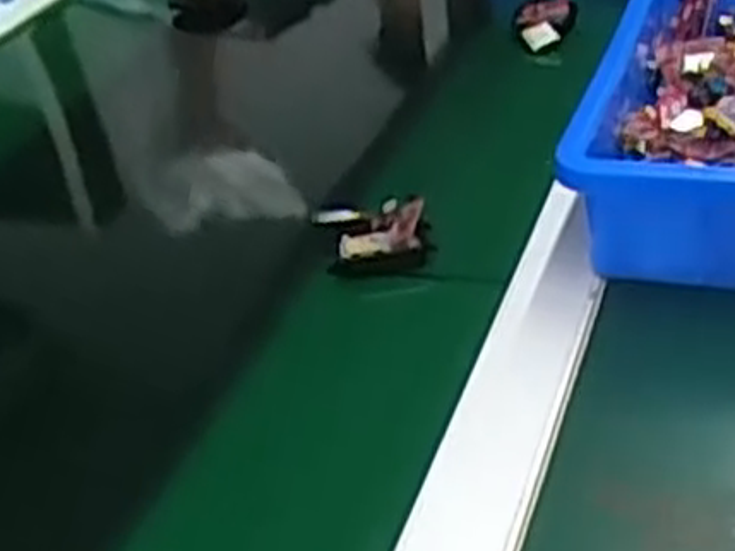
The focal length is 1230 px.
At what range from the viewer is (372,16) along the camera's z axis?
63.93 inches

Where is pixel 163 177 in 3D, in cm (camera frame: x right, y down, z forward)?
(-25.5, -12.7, 171.0)

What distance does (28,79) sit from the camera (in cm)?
224.2

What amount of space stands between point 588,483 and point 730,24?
332mm

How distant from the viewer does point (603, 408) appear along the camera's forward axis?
471 millimetres

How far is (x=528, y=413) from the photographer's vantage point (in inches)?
18.75

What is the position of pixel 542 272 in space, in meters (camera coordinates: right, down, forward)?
(0.078, -0.001, 0.540)

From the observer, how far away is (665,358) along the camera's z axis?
0.50m

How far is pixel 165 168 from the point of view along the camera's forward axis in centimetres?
169.4

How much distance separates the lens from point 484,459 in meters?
0.47

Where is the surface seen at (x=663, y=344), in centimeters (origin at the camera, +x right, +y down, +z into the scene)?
(12.5, 2.9, 50.7)

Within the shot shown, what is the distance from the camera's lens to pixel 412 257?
0.57 metres

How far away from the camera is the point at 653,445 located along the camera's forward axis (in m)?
0.45

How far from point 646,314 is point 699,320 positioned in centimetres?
2.4
